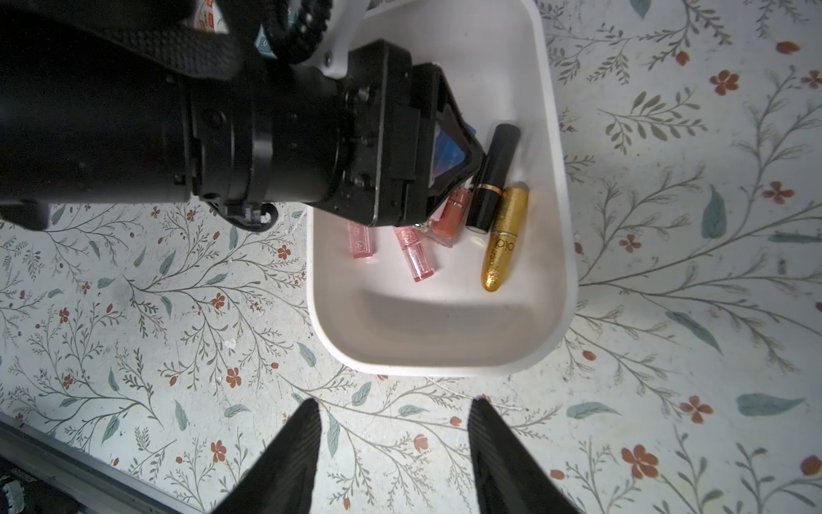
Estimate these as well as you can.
**For alignment with the lipstick near (503, 238), what lateral step should the arm take in m?**
right by 0.076

**Along the tool's pointing axis, how far past the tip is the lipstick near (503, 238) in m? Just the number.**
0.134

